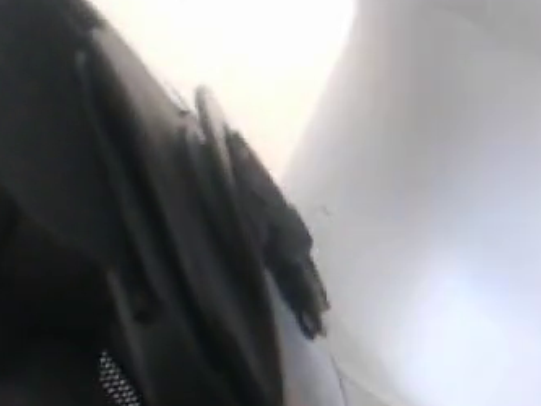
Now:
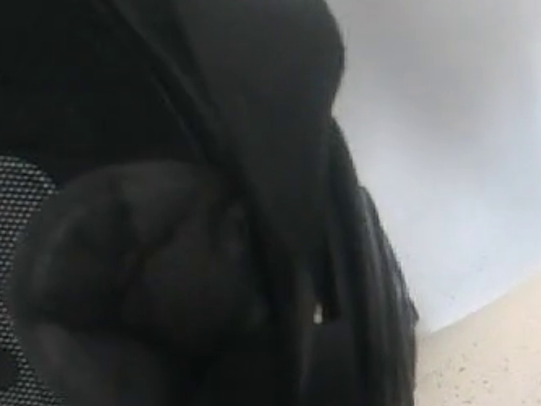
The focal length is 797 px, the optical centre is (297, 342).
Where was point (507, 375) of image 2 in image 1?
out of view
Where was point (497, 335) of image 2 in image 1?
out of view
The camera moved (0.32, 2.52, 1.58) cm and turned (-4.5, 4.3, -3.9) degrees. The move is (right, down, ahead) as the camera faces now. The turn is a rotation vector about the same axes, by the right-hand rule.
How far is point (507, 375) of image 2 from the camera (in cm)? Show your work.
Match in image 1: out of view, so can't triangulate
Estimated depth ≈ 28.7 cm
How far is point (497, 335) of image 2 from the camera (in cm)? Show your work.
Match in image 1: out of view, so can't triangulate
Estimated depth ≈ 29.2 cm
